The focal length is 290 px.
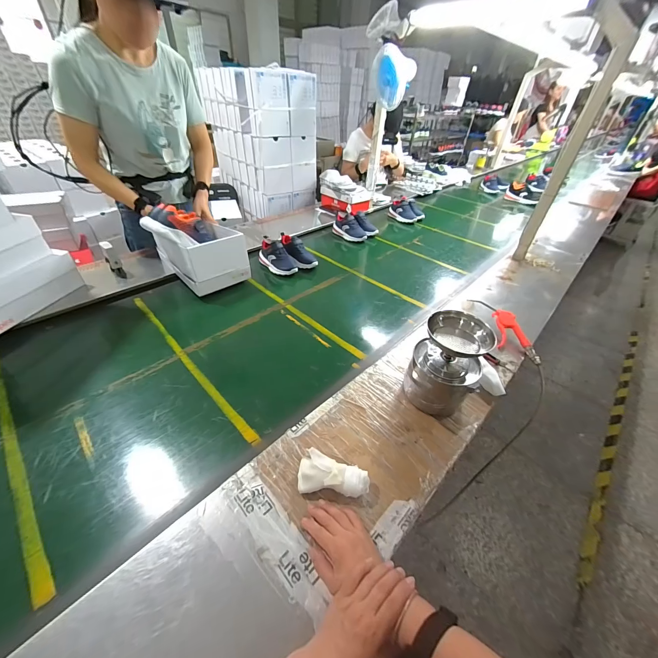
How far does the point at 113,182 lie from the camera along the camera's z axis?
1025mm

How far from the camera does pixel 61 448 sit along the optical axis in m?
0.57

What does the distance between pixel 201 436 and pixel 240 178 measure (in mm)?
1760

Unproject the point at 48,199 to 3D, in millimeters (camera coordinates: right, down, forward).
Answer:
(-1310, -607, 1357)

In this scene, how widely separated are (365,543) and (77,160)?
1340 millimetres

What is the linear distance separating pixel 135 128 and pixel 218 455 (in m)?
1.06

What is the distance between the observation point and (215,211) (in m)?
1.80

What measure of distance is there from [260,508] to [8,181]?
2175 millimetres

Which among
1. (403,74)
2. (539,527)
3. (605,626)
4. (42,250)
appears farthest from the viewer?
(403,74)

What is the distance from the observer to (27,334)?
83.0 centimetres

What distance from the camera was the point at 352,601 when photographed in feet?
1.18

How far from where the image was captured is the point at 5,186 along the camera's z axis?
4.984 ft

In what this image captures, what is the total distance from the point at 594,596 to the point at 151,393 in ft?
5.15

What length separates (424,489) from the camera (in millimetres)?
523

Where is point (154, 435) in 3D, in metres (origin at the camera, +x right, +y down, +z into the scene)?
(-0.364, 0.222, 0.604)

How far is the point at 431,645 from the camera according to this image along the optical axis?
0.33 metres

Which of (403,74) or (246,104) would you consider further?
(246,104)

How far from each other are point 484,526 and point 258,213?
196.6 centimetres

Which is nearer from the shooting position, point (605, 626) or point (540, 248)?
point (605, 626)

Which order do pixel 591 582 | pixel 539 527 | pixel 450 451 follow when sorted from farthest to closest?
pixel 539 527
pixel 591 582
pixel 450 451

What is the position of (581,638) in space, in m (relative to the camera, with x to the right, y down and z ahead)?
(0.789, 0.964, 0.904)

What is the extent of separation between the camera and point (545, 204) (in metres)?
1.21

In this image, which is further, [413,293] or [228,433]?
[413,293]
